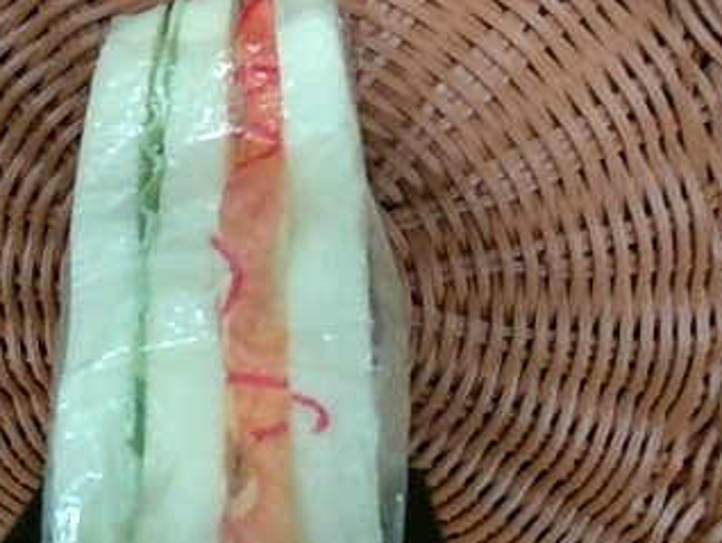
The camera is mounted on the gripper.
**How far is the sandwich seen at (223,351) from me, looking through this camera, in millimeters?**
About 129 millimetres

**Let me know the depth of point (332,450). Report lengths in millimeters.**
About 125 millimetres

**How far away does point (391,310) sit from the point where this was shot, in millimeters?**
About 143 millimetres

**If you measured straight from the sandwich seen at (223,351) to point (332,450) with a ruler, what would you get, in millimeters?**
About 21 millimetres

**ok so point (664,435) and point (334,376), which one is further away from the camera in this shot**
Point (664,435)

